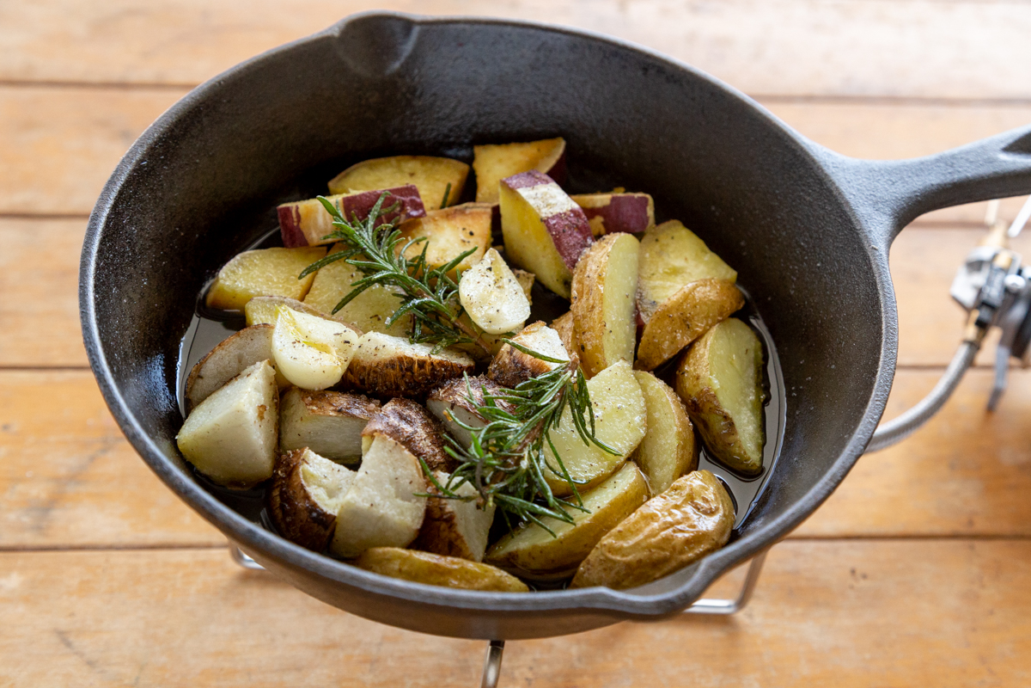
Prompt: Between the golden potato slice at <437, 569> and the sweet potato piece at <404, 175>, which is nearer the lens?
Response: golden potato slice

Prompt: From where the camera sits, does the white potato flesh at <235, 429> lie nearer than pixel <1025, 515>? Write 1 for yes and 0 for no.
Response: 1

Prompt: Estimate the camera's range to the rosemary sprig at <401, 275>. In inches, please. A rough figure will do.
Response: 13

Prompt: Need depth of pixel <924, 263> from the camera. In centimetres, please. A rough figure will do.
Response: 47

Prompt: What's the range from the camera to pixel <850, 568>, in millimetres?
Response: 400

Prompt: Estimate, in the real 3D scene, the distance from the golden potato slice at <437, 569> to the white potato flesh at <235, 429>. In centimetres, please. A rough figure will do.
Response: 7

